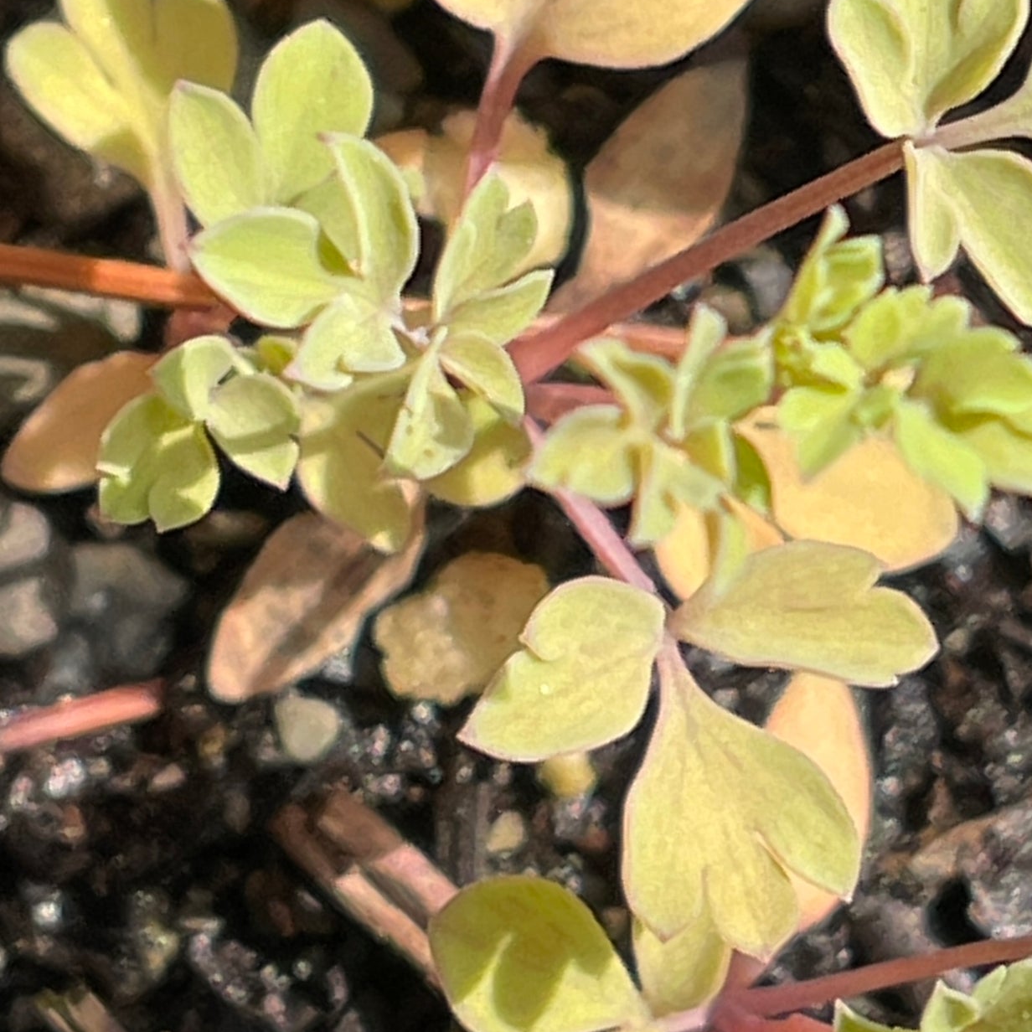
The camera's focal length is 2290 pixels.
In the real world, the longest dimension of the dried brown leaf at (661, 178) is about 1.9 cm.
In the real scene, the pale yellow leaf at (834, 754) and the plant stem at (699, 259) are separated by 3.5 cm, point to point.
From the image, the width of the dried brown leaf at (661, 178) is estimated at 0.8 cm.
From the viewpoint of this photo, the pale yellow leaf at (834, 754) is 14.1 cm away.
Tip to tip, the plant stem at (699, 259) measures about 2.4 cm.
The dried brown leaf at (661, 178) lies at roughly 14.4 cm from the camera.
